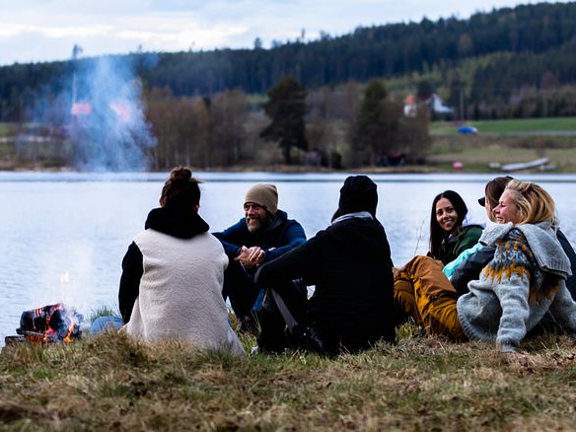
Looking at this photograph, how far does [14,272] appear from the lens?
64.3 ft

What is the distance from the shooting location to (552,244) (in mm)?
7167

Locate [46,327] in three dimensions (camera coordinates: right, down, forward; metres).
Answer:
(-2.12, 0.99, 9.46)

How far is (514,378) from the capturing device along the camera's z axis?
6.17 metres

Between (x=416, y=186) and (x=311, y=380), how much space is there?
52909 millimetres

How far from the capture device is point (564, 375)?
629 cm

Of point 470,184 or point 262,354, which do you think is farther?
point 470,184

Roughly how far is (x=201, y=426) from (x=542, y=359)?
2511 millimetres

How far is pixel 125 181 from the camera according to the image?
6983 cm

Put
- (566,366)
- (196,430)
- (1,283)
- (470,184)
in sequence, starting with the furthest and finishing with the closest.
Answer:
1. (470,184)
2. (1,283)
3. (566,366)
4. (196,430)

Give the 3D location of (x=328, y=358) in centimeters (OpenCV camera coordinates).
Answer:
(27, 95, 717)

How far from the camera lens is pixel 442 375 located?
626 centimetres

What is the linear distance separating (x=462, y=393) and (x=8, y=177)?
254ft

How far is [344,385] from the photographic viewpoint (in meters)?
5.97

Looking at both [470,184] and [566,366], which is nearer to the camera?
[566,366]

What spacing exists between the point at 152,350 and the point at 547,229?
2.83 meters

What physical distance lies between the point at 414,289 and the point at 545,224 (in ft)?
3.83

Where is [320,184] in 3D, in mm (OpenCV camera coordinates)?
(1806, -1750, 60426)

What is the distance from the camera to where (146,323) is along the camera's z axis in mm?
7058

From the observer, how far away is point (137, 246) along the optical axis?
22.9 ft

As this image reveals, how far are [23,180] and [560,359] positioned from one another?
69.8 m

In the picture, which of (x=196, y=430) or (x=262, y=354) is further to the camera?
(x=262, y=354)

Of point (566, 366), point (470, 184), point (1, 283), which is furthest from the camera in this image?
point (470, 184)
